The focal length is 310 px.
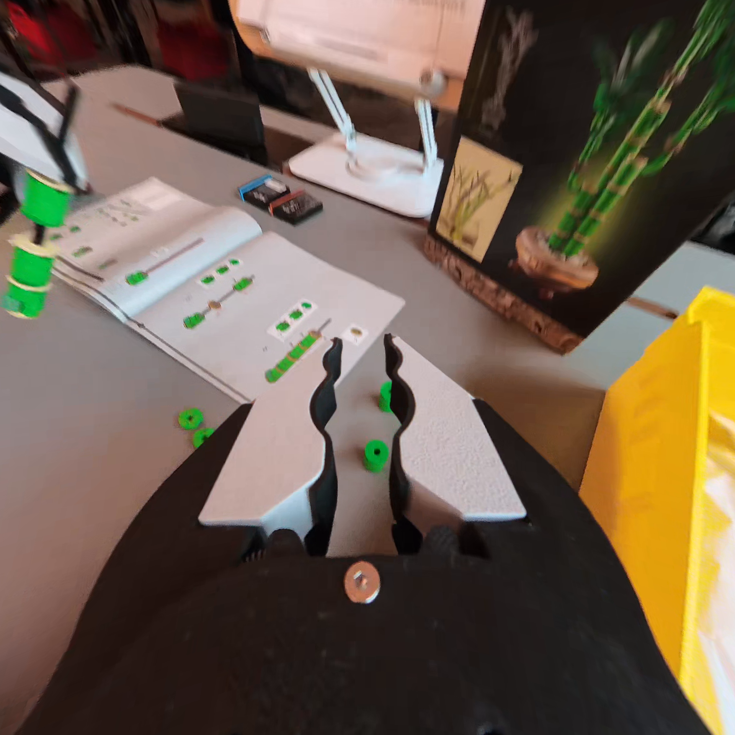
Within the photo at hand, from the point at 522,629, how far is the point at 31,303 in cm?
28.3

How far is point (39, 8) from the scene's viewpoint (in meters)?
2.34

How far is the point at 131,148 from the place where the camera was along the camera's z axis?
45.5 cm

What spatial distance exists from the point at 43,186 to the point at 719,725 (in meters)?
0.35

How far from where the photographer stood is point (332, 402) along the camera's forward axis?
109 mm

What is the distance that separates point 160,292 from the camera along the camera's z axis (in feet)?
0.97

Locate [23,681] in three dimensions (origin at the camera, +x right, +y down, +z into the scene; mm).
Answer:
(-169, 154, 152)

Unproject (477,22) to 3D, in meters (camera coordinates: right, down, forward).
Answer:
(0.091, -0.287, 0.257)

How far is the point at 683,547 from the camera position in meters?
0.11

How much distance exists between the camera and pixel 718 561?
13.3 centimetres

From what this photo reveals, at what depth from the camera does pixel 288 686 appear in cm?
4.0

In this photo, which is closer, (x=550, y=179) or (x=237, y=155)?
(x=550, y=179)

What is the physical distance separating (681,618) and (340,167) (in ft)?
1.77

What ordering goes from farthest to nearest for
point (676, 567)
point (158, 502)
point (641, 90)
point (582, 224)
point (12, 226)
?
point (12, 226)
point (582, 224)
point (641, 90)
point (676, 567)
point (158, 502)

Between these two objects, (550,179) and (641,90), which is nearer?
(641,90)

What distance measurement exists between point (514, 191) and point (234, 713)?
1.011ft

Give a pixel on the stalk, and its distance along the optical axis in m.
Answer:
[31,246], 0.172 m

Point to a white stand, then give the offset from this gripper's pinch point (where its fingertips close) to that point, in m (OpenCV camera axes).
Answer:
(369, 171), offset (0.005, -0.266, 0.286)

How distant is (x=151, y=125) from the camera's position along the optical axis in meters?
0.50
